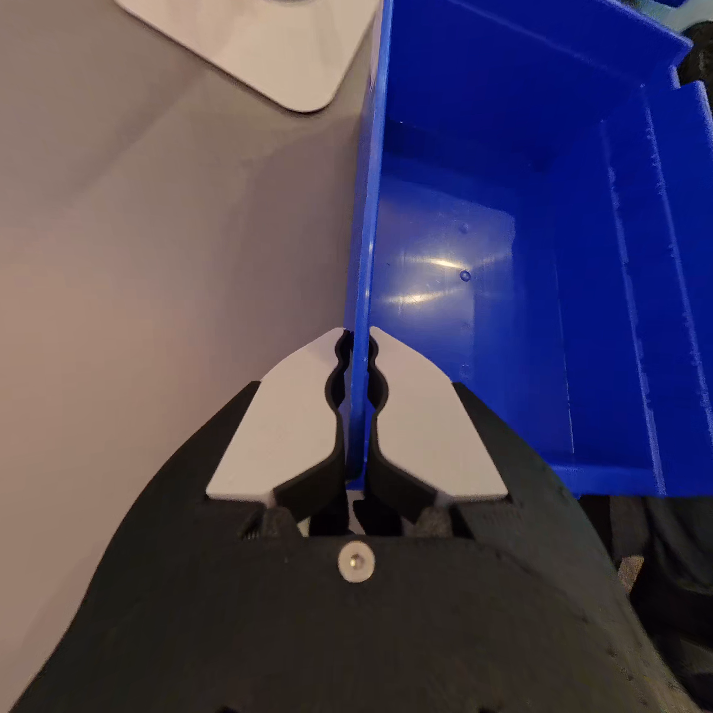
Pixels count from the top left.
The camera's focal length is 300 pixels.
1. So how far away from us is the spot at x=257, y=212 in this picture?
22.1 centimetres
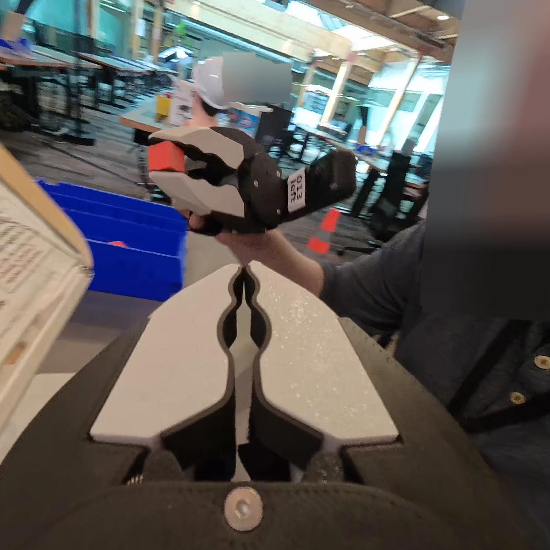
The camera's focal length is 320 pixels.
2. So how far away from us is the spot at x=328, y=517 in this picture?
4.7 centimetres
